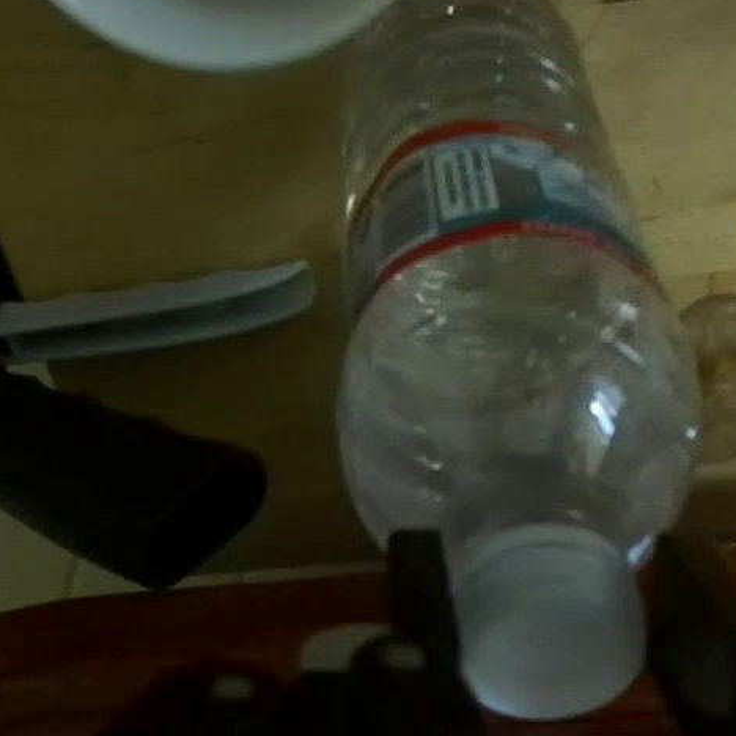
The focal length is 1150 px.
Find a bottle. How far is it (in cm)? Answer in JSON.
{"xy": [518, 379], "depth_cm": 18.1}
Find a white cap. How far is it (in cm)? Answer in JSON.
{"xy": [546, 596], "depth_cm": 16.0}
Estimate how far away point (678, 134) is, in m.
0.32
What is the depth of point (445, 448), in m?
0.18
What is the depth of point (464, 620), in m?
0.16
